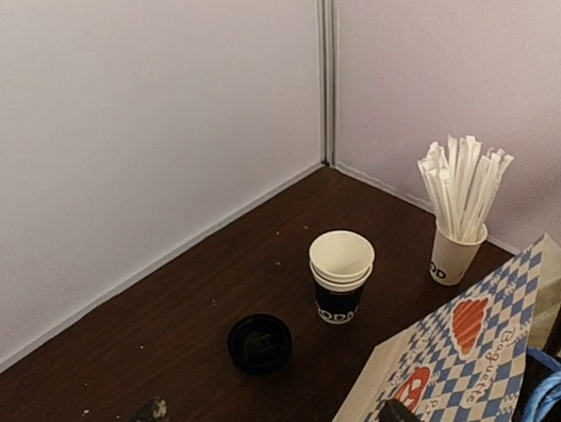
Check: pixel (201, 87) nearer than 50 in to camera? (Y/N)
Y.
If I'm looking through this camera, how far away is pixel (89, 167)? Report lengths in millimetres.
Roughly 513 mm.
